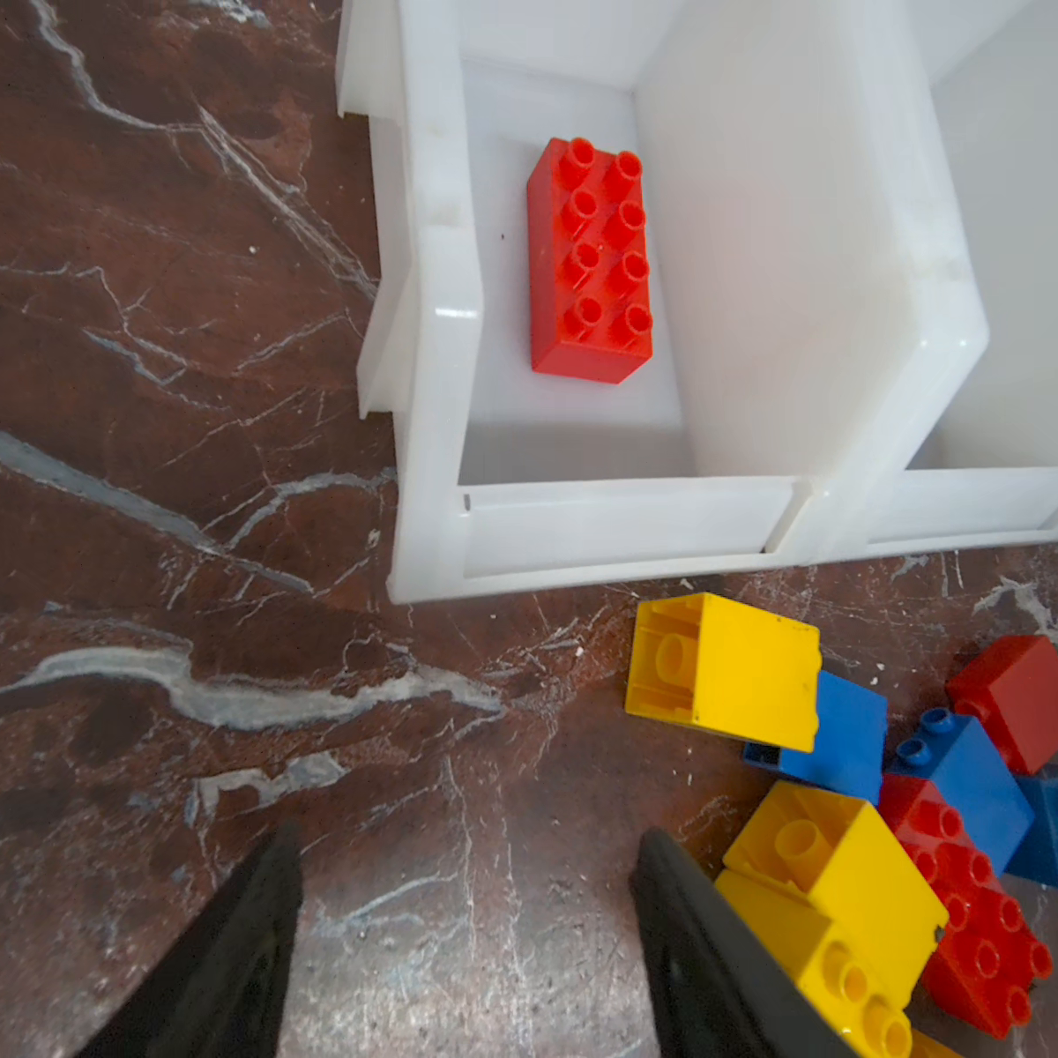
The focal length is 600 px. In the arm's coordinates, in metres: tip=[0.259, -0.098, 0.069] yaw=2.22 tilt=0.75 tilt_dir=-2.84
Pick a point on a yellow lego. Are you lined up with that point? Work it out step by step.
Yellow lego: pixel (832, 878)
Where the gripper would land, going straight down: (385, 795)
Offset right in the image: about 0.111 m
Offset up in the image: about -0.021 m
Image right, in the arm's axes = (cos(yaw), sin(yaw)) = (cos(2.22), sin(2.22)) = (-0.605, 0.797)
Image up, in the arm's axes = (-sin(yaw), cos(yaw)) = (-0.797, -0.605)
Move = offset right * image right + offset up * image up = 0.111 * (-0.605, 0.797) + (-0.021) * (-0.797, -0.605) = (-0.050, 0.101) m
New position = tip + move = (0.259, -0.098) + (-0.050, 0.101) = (0.209, 0.003) m
Length of the move = sqrt((-0.050)^2 + 0.101^2) = 0.113 m
Lined up (within 0.02 m)? 0.113 >= 0.02, so no
